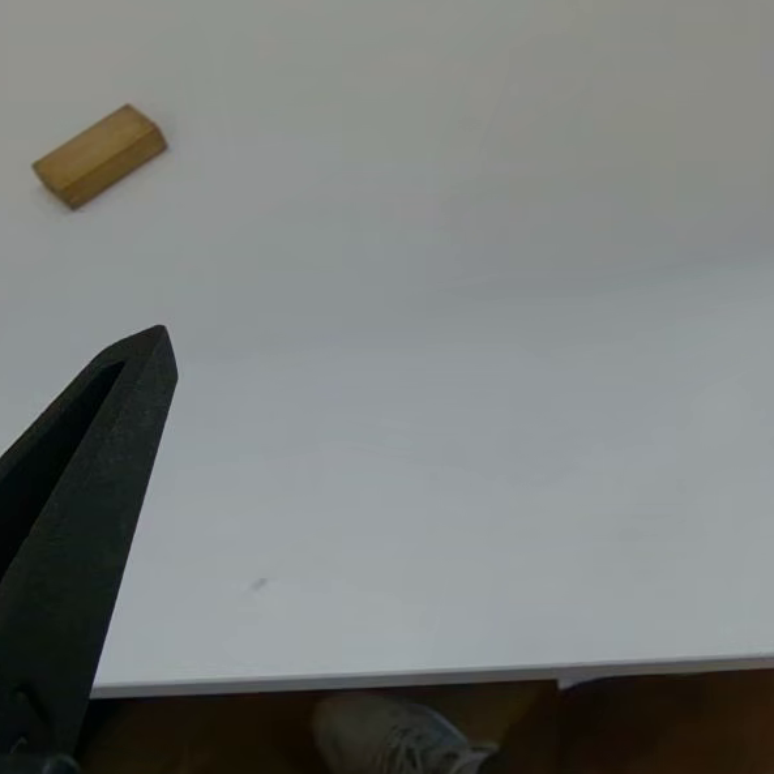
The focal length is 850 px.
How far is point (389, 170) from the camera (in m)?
0.399
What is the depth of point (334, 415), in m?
0.329
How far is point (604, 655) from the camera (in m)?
0.272
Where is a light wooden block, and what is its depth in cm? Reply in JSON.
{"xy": [115, 146], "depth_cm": 40.1}
